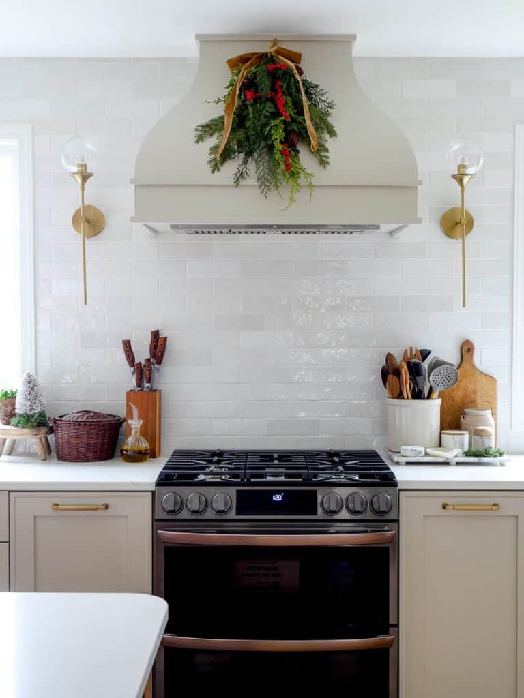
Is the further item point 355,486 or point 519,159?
point 519,159

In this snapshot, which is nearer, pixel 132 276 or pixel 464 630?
pixel 464 630

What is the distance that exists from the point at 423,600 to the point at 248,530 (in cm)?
74

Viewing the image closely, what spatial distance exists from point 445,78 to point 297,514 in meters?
2.14

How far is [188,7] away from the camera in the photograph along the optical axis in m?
2.53

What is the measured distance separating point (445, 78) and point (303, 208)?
113 centimetres

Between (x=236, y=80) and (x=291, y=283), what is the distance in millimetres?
961

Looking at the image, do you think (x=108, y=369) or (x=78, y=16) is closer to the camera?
(x=78, y=16)

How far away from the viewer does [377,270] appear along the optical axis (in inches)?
122

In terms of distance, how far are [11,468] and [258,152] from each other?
5.48 feet

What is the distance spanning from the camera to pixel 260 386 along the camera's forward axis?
10.2 ft

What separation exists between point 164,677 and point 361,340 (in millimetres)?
1674

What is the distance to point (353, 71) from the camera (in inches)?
104

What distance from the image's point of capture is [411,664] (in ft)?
8.21

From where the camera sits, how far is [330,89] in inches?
103

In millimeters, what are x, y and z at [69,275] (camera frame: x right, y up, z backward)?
(-920, 351, -3104)

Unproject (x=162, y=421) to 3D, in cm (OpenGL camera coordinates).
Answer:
(-48, -35, -311)

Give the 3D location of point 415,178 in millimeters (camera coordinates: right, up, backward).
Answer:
(601, 668, -2545)

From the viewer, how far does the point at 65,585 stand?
252 cm

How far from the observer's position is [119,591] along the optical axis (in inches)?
98.0

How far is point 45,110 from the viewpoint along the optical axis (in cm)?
307
